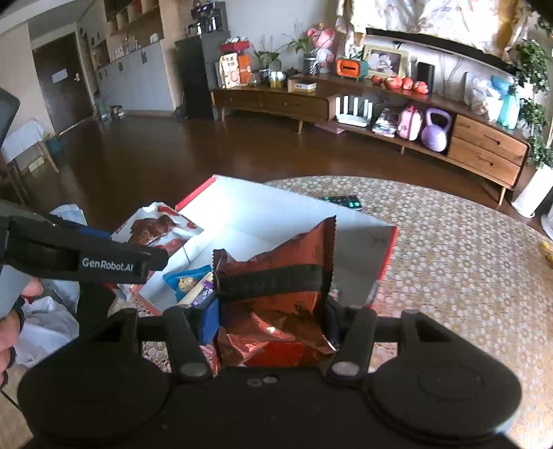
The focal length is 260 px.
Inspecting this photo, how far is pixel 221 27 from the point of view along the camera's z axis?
5.958 feet

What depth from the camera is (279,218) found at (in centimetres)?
37.5

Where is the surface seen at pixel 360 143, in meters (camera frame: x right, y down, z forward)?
(0.657, -0.676, 1.737)

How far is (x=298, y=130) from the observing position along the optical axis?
6.430 ft

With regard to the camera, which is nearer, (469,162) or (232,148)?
(469,162)

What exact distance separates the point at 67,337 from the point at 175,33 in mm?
2926

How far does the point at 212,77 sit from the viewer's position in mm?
2007

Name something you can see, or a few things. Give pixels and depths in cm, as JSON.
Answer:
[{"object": "blue packet", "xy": [187, 279], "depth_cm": 32.8}, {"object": "box", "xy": [277, 214], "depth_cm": 37.3}, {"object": "red-brown foil snack bag", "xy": [277, 269], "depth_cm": 12.5}, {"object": "round woven-top table", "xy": [449, 263], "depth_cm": 35.6}]

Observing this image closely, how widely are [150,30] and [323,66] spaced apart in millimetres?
2301

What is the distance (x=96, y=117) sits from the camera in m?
3.720

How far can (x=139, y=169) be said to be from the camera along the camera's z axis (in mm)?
1815

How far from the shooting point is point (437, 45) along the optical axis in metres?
1.017

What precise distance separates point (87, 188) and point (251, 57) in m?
1.835

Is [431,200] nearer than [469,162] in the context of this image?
Yes

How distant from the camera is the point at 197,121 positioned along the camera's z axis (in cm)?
241.4

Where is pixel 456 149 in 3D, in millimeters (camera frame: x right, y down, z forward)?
(1106, -512, 1187)

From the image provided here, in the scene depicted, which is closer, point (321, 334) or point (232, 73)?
point (321, 334)

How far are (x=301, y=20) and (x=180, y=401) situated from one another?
226.3cm
